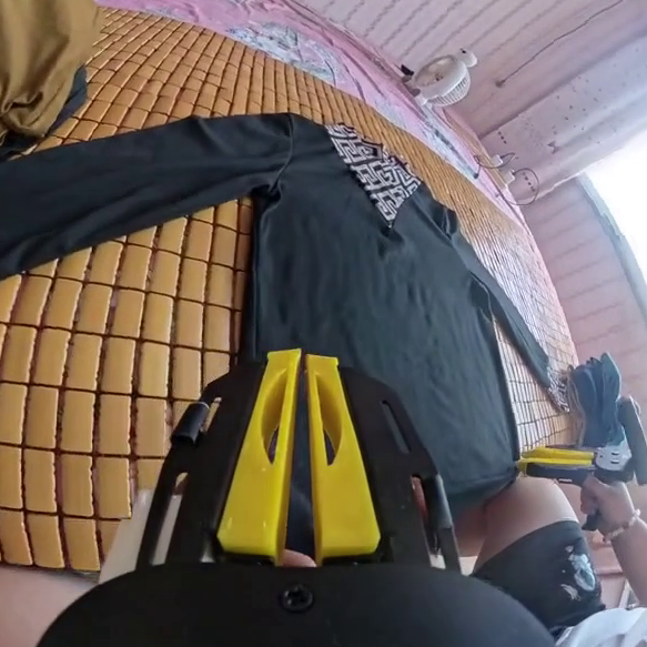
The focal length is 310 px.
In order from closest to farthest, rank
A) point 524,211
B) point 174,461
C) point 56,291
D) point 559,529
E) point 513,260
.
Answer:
point 174,461
point 56,291
point 559,529
point 513,260
point 524,211

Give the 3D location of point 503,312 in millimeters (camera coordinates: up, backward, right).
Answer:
(28, -570, 359)

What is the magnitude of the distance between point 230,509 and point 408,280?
0.403 meters

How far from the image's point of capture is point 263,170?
13.68 inches

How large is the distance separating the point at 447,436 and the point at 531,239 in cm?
126.0

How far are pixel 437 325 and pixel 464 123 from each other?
1730mm

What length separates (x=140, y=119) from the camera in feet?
0.920

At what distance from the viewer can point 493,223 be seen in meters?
0.877

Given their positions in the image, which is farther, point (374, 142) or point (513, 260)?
point (513, 260)

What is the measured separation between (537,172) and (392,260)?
1.791 meters

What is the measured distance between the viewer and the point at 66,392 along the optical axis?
0.158 meters

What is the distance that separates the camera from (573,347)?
1007mm

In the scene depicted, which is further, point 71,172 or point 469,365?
point 469,365

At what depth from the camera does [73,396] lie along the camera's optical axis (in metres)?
0.161

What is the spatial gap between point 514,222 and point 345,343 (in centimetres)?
118.4

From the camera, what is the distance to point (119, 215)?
225mm

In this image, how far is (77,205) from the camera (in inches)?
8.08

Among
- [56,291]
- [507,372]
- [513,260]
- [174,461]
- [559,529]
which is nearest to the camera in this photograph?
[174,461]

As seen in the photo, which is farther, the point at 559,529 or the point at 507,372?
the point at 507,372

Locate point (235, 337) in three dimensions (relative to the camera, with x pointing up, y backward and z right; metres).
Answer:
(-0.011, -0.251, -0.072)

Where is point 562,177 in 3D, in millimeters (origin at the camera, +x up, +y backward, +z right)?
(894, -1438, 1406)

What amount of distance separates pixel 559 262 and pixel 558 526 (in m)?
1.676

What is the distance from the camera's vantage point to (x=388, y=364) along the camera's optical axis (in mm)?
338
